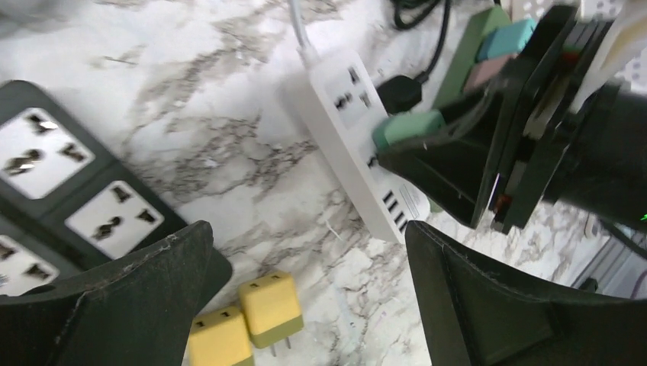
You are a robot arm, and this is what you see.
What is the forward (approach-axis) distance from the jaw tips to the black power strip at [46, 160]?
about 3.6 centimetres
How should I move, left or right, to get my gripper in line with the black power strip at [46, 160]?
left
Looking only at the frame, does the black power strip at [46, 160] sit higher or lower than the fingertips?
higher
